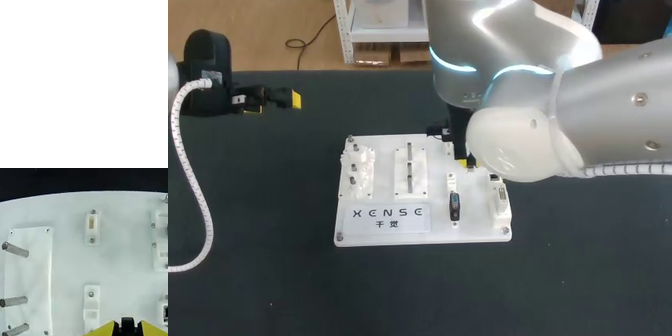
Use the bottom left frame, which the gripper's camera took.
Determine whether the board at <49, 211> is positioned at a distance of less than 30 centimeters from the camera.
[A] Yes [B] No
[A] Yes

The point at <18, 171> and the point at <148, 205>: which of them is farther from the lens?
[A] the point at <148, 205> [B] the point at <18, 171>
[B] the point at <18, 171>

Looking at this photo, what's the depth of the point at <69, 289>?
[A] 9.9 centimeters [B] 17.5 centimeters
[B] 17.5 centimeters

